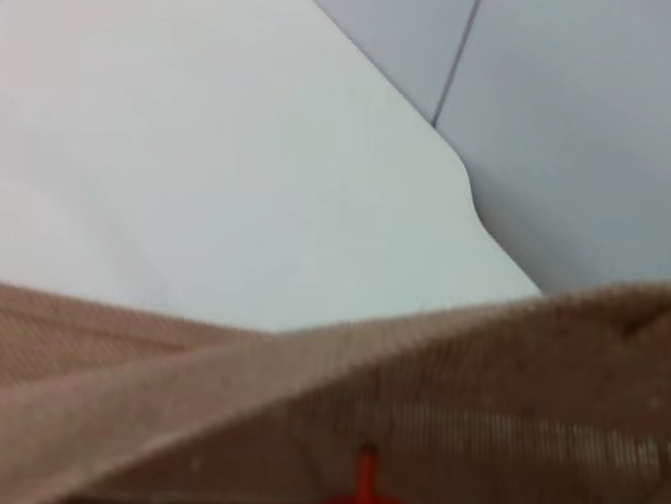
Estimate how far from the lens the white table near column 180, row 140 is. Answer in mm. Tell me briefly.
499 mm or so.
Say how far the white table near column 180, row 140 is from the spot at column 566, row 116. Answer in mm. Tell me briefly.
Best guess: 196 mm.
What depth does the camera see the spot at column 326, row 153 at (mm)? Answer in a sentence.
It's 517 mm away.
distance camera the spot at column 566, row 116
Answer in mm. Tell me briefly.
Approximately 476 mm.
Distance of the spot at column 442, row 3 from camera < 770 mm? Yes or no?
Yes
